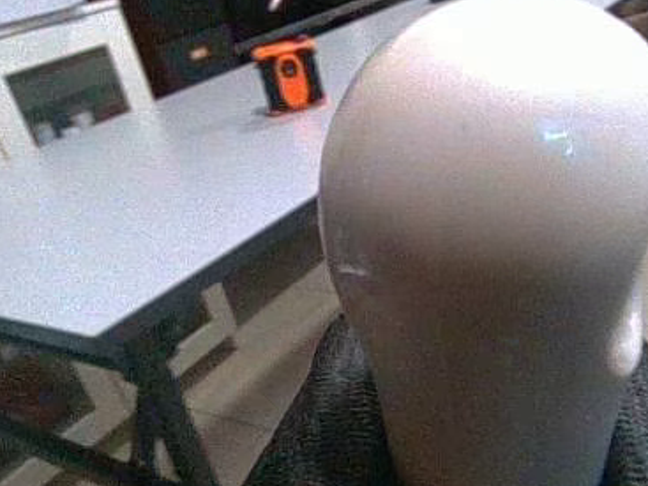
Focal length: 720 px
Guess how far the spot at pixel (x=225, y=271) is from the lens. Reply in plain English.
=> The spot at pixel (x=225, y=271) sits about 53.2 cm away.
Guess how far the spot at pixel (x=241, y=243) is from the lens. Reply in plain English.
=> The spot at pixel (x=241, y=243) sits about 53.9 cm away.
Guess how far the spot at pixel (x=4, y=91) is from the lens. Reply in plain English.
=> The spot at pixel (x=4, y=91) sits about 130.9 cm away.
Guess how far the spot at pixel (x=345, y=352) is from the lens. Reply in plain English.
=> The spot at pixel (x=345, y=352) sits about 7.2 cm away.
